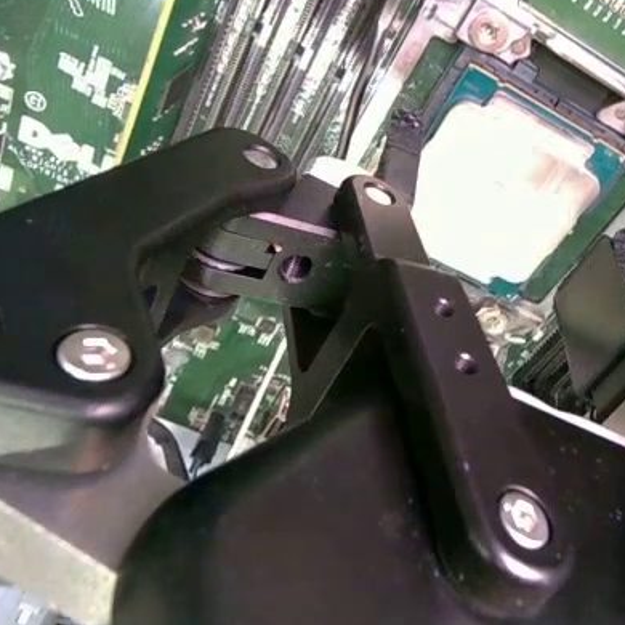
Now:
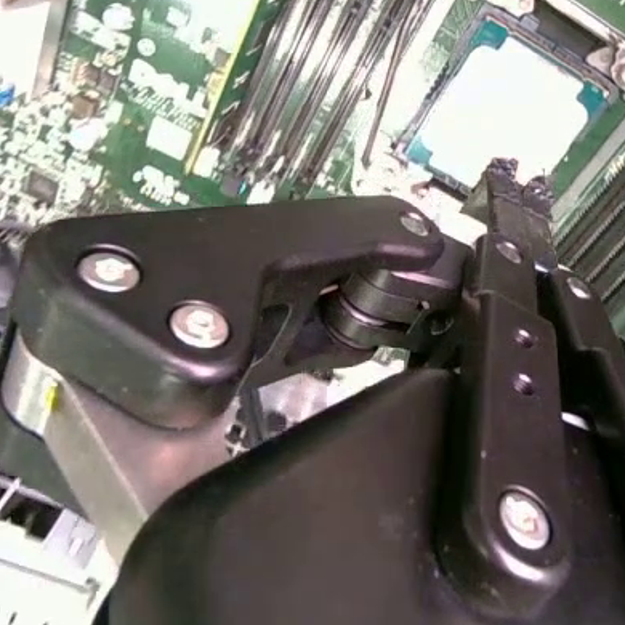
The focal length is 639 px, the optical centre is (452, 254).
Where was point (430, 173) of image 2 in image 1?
hidden
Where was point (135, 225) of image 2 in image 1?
on the gripper
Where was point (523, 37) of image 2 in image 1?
[516, 90]
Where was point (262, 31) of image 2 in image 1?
[172, 87]
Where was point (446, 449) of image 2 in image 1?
on the gripper
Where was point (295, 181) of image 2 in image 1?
hidden
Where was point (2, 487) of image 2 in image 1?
out of view
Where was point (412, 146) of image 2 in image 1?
hidden
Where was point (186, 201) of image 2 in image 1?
hidden
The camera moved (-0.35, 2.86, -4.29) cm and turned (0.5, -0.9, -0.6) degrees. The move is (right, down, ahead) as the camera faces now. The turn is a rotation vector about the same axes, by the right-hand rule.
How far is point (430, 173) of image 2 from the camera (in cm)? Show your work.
In image 1: hidden, so can't triangulate
Depth by eye ≈ 21.8 cm
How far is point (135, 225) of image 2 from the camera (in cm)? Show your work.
In image 1: it moves with the camera, so can't triangulate
Depth by eye ≈ 7.8 cm
